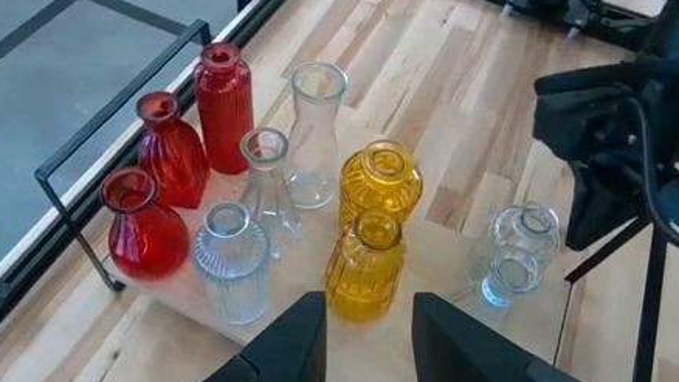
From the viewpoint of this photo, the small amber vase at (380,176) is 415 mm away.
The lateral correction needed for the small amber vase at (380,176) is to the right.
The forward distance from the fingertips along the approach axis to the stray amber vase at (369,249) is 246 mm.
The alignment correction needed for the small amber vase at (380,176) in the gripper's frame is 30 mm right and 46 mm down.
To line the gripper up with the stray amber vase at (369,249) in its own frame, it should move 18 mm right and 85 mm down.
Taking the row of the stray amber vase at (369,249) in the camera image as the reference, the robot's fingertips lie below it.
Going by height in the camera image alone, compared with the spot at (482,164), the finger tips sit lower.
